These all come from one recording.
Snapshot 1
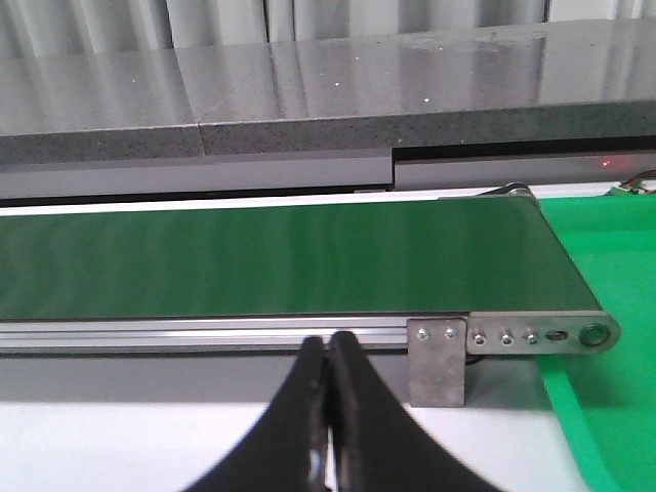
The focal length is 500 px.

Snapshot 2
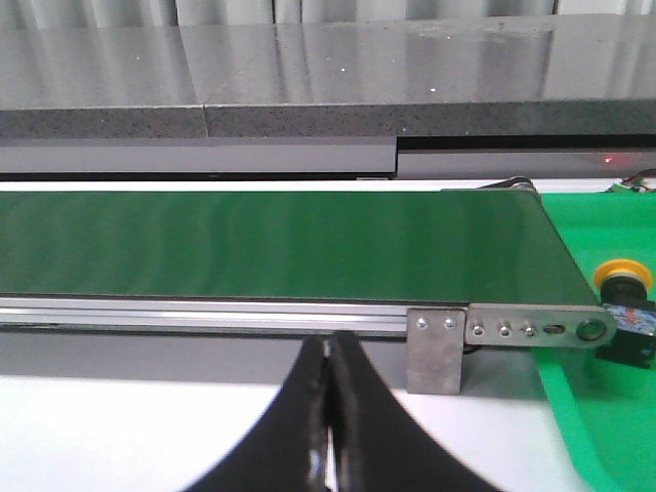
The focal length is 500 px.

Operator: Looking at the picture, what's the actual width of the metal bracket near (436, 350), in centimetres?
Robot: Around 3.4 cm
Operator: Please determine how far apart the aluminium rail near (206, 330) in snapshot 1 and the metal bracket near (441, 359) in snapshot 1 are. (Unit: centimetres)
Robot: Around 14.5 cm
